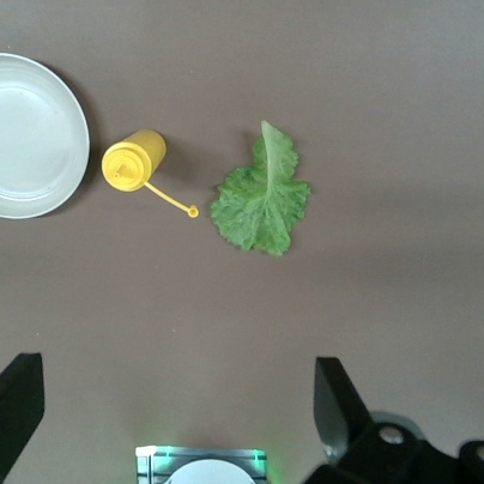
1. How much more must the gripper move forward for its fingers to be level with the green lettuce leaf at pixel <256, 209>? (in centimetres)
41.2 centimetres
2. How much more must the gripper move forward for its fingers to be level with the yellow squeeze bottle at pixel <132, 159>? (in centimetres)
27.2 centimetres
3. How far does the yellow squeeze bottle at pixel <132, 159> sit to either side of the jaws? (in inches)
2.4 inches to the left
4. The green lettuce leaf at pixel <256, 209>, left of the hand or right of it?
right
